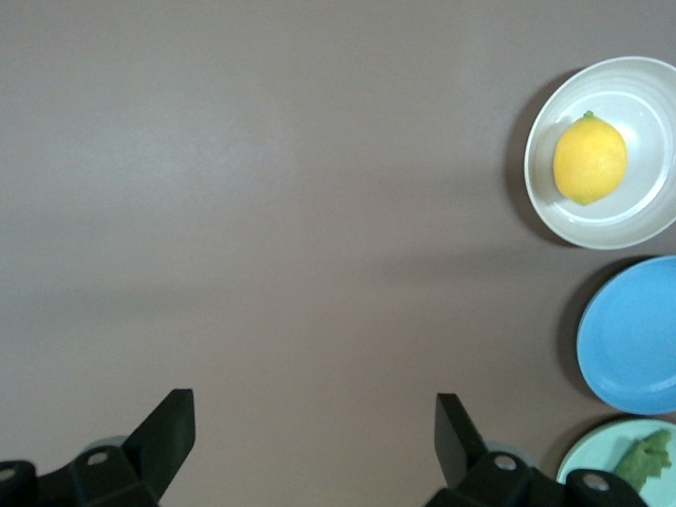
Does the lemon lie on the left-hand or right-hand side of the gripper?
right
What is the forward (approach-axis) distance from the jaw tips to the lemon, in centimetres? Round it. Spell it out.
twenty-four centimetres
